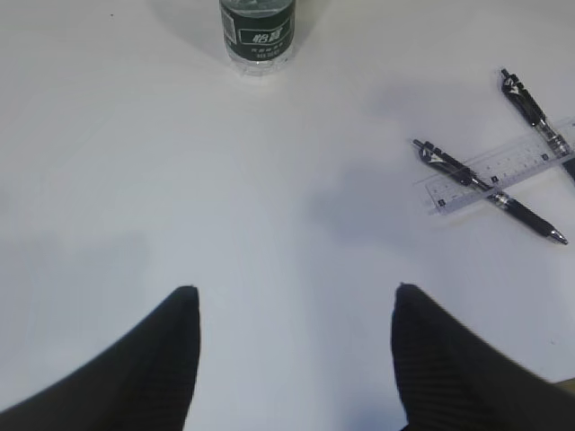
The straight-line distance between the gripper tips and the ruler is 13.4 inches.
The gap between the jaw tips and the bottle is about 10.3 inches.
